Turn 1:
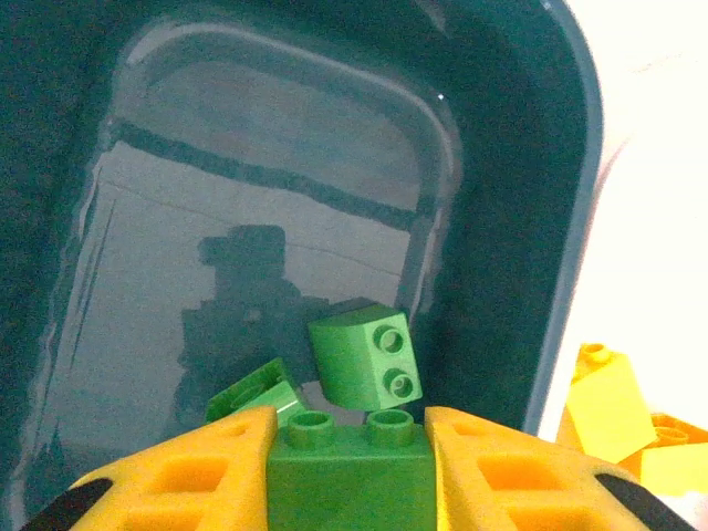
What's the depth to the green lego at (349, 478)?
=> Around 7.7 cm.
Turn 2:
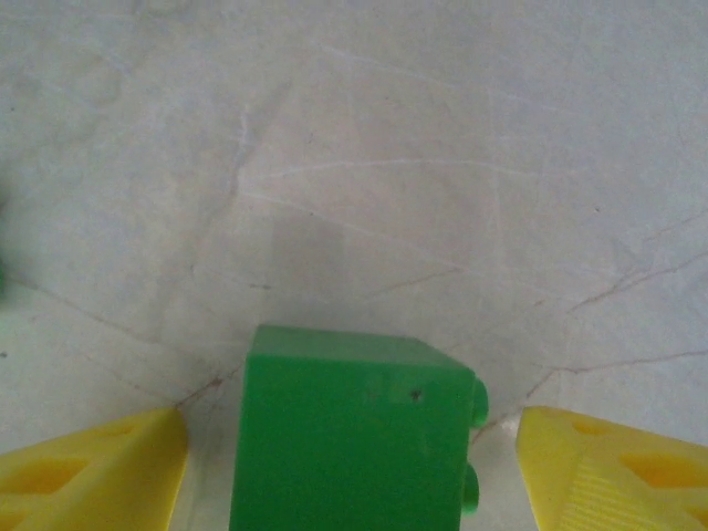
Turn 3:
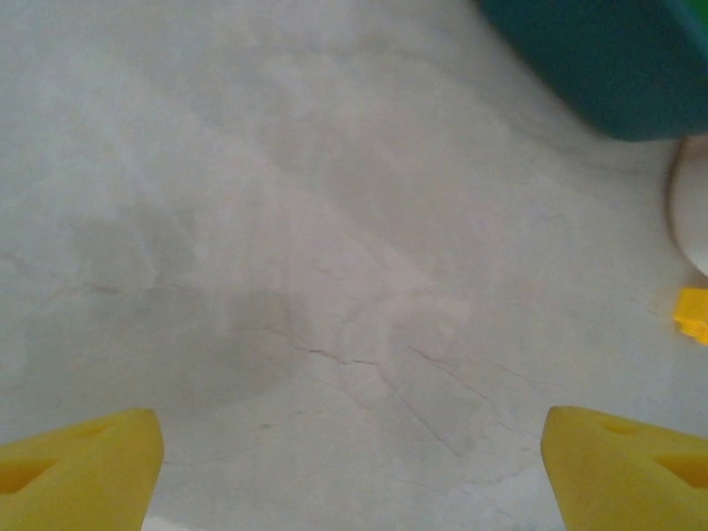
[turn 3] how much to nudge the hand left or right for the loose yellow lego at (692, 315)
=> Right by 18.7 cm.
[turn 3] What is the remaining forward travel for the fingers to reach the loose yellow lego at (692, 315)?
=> Around 13.0 cm.
